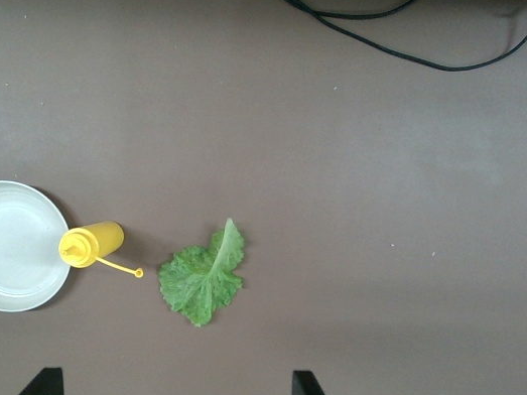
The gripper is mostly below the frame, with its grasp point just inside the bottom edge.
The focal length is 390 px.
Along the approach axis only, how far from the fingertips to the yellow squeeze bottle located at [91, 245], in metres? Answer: 0.295 m ahead.
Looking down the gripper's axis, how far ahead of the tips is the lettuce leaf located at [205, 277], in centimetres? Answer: I'd say 42.0 cm.
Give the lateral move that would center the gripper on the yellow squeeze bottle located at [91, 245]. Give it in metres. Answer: Looks like 0.121 m left.
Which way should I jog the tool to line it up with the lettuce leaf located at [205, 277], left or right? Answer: Right, I think.
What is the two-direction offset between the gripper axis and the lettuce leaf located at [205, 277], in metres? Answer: You'd move 0.012 m right and 0.049 m down.
